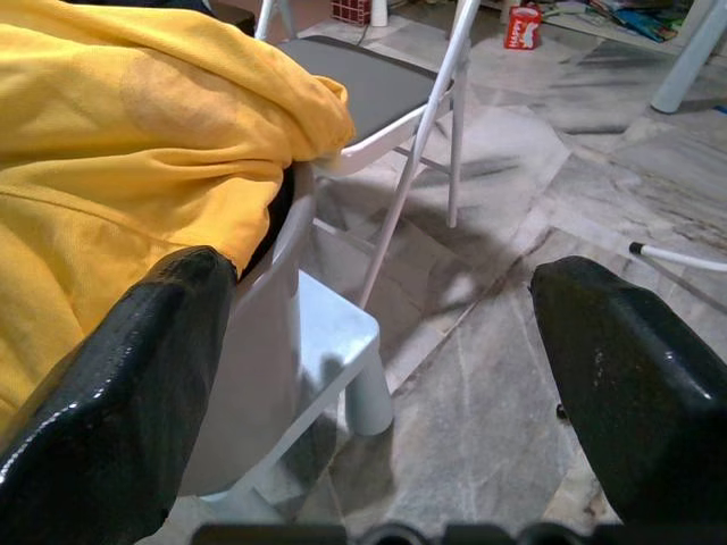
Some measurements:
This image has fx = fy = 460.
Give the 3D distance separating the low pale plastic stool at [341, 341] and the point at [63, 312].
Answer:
16.4 inches.
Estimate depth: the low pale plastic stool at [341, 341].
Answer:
23.9 inches.
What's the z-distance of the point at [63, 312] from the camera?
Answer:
8.3 inches.
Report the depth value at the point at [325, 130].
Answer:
13.1 inches.
